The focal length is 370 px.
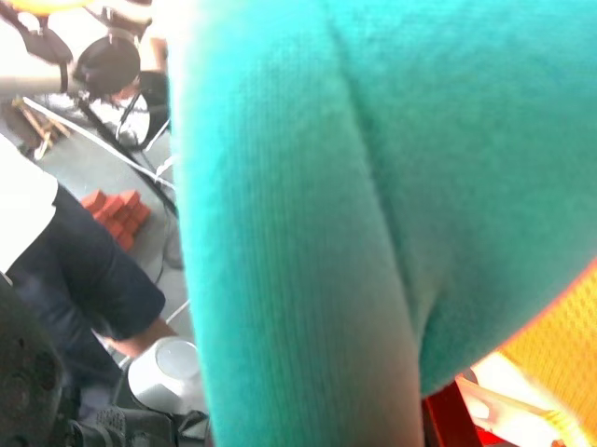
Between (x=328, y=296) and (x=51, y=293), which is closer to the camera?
(x=328, y=296)

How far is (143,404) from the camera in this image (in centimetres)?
37.1

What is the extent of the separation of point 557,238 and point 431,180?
0.024m

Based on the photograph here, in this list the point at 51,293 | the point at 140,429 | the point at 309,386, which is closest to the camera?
the point at 309,386

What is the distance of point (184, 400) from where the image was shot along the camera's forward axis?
0.376m

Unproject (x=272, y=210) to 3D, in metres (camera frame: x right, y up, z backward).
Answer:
(-0.003, 0.002, -0.055)

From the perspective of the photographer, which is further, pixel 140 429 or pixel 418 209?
pixel 140 429

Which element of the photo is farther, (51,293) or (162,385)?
(51,293)

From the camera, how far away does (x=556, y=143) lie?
0.057 m

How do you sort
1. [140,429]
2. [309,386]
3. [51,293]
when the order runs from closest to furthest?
[309,386], [140,429], [51,293]

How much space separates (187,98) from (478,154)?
4.8cm

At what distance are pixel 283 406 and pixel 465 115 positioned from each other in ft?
0.172

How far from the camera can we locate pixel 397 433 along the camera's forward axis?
6.0cm

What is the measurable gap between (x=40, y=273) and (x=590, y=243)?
74.2 centimetres

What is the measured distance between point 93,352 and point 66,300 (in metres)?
0.108

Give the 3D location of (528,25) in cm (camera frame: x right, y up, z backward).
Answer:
(3.7, 3.1, -5.7)

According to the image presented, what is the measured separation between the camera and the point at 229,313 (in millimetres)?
56

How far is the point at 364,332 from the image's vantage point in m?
0.057

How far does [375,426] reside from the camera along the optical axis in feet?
0.190

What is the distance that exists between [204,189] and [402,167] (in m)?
0.031

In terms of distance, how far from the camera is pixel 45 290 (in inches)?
24.32

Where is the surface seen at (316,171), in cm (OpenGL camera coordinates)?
(0.3, 0.8, -5.6)

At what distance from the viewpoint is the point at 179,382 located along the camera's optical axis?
37.8 cm
